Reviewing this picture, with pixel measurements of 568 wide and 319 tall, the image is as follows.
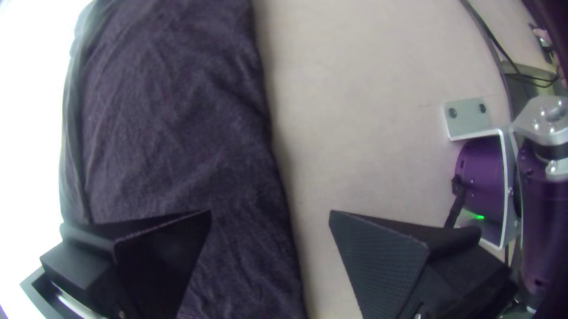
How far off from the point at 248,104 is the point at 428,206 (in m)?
0.145

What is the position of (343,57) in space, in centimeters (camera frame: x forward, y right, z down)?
(12.1, 5.1, -7.3)

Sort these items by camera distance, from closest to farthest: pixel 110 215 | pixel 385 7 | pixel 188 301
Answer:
pixel 385 7
pixel 188 301
pixel 110 215

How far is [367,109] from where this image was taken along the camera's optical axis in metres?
0.118

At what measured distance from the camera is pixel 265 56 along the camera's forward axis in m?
0.135

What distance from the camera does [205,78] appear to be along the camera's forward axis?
14.8 cm

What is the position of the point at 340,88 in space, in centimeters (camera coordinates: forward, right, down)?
(12.2, 4.6, -4.9)

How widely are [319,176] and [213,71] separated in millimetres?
113

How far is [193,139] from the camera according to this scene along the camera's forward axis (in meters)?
0.150

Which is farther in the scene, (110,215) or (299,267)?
(110,215)

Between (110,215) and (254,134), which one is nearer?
(254,134)

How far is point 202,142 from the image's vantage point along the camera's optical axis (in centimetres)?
14.8

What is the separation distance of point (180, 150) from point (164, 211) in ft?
0.184

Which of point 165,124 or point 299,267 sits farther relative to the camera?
point 165,124

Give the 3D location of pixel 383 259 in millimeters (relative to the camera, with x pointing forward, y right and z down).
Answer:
(59, 40, 34)

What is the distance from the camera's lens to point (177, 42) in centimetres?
15.8

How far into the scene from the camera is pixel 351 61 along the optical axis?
120 mm

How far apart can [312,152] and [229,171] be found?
58 mm

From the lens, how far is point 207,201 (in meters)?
0.146

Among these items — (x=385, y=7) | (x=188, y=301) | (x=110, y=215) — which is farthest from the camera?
(x=110, y=215)

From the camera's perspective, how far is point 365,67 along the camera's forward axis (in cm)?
11.7

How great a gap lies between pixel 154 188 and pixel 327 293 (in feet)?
0.548

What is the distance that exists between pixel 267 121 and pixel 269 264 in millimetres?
101
